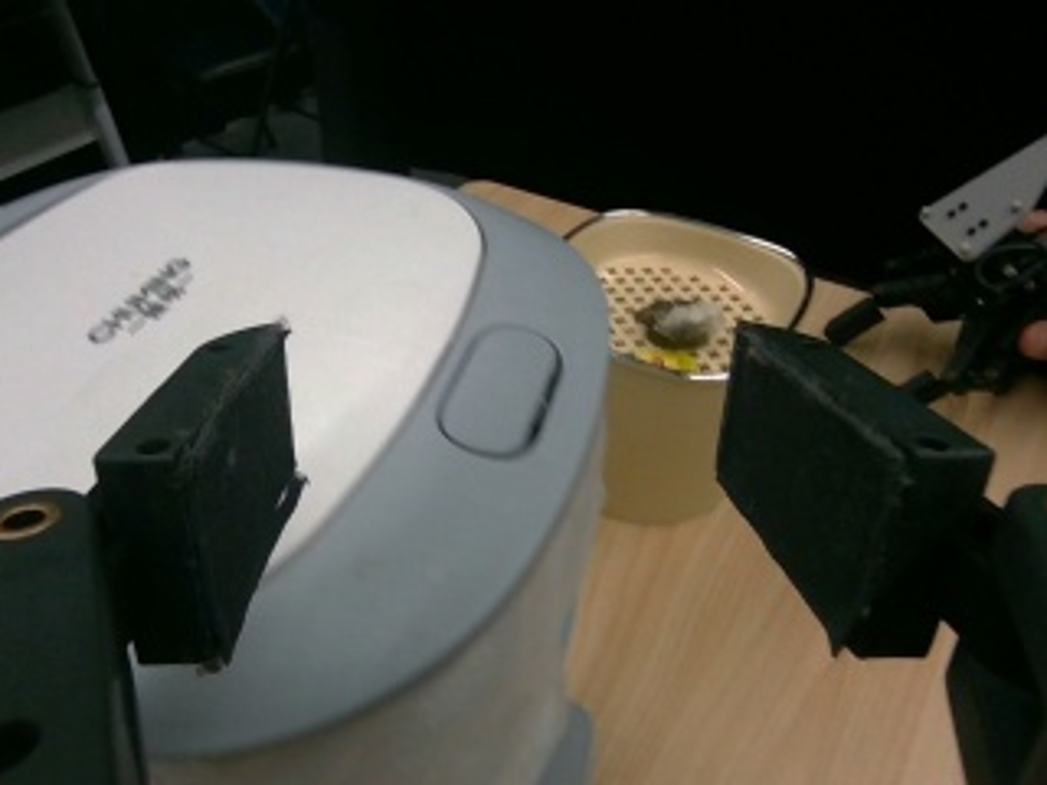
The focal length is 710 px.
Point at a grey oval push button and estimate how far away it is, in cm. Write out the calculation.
Pixel: (498, 390)
Edges: (462, 372), (544, 413)
Size in pixels = √((544 - 462)² + (413 - 372)²) = 92 px
Real size ≈ 2.1 cm
Distance from the camera = focal length × real size / size in pixels = 710 × 2.1 / 92 = 16.2 cm
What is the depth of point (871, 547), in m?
0.077
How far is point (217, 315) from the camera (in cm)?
17.7
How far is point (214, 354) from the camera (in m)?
0.095
